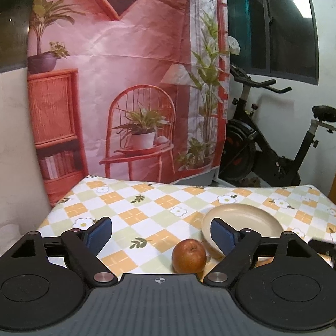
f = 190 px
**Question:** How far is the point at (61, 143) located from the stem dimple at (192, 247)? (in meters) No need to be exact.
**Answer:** Roughly 0.68 m.

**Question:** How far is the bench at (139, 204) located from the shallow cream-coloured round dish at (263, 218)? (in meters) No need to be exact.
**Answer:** Roughly 0.33 m.

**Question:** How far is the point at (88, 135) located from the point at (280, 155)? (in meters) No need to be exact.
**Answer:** Roughly 1.44 m.

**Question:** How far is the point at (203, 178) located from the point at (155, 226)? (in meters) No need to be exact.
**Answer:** Roughly 1.09 m.

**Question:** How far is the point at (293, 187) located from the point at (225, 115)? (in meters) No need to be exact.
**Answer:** Roughly 0.87 m.

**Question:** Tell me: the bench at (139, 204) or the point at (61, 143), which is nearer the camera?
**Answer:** The bench at (139, 204).

